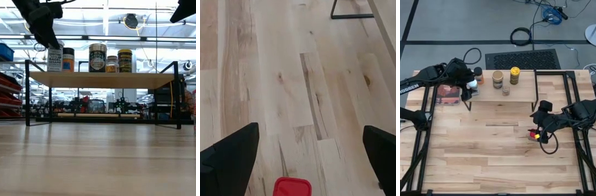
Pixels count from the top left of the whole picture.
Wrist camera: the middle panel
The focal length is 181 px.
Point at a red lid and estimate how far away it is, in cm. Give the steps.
Position in the image: (291, 188)
Opposite edges: (274, 188), (311, 188)
Size in pixels = 311 − 274 = 37 px
Actual size ≈ 4.7 cm
Distance = focal length × actual size ÷ size in pixels = 181 × 4.7 ÷ 37 = 23.0 cm
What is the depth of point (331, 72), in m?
0.394
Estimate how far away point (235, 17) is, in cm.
43.5
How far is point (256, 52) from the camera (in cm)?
40.0
